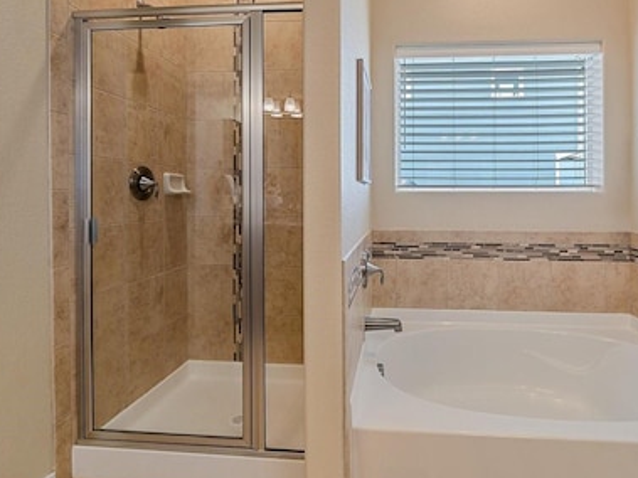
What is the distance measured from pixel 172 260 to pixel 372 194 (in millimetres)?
1100

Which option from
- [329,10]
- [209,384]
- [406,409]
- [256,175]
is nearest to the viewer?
[329,10]

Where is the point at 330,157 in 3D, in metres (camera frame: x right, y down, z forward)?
(0.04, -0.24, 1.33)

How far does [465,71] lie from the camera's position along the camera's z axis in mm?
2372

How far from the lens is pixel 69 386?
6.59 ft

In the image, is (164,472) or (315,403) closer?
(315,403)

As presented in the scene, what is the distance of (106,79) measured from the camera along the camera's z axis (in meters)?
2.06

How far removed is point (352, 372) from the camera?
64.3 inches

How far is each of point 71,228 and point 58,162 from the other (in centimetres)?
27

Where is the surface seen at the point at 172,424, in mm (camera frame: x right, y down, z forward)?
(-611, 796, 2134)

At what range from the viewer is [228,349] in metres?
2.24

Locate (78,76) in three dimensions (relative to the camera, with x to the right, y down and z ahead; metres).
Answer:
(-0.97, -0.67, 1.96)

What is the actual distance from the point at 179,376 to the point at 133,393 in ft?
0.76

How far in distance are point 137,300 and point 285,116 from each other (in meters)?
1.13

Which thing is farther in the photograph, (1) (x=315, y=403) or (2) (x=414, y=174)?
(2) (x=414, y=174)

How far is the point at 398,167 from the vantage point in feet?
8.11

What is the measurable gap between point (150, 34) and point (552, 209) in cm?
214

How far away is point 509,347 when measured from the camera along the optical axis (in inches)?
88.1

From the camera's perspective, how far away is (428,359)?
7.42 feet

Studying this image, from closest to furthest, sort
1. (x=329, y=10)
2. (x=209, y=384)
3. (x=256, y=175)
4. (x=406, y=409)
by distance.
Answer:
(x=329, y=10)
(x=406, y=409)
(x=256, y=175)
(x=209, y=384)

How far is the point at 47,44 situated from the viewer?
5.95 feet

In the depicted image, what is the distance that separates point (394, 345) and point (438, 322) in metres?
0.38

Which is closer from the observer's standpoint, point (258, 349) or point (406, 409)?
point (406, 409)
